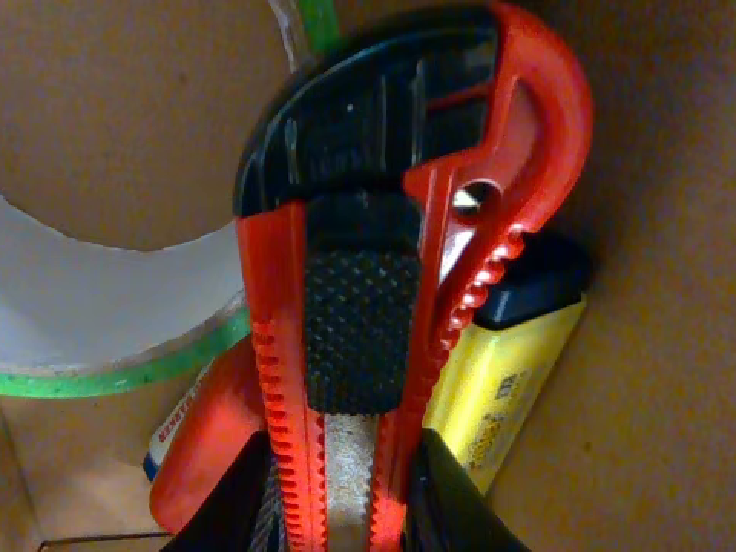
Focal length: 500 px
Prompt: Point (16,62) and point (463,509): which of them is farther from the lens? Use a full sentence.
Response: Looking at point (16,62) and point (463,509), the one further back is point (16,62).

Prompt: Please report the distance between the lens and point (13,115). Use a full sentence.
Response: The camera is separated from point (13,115) by 10.4 cm.

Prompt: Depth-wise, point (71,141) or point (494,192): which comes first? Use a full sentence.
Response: Looking at point (71,141) and point (494,192), what sits nearer the lens is point (494,192).

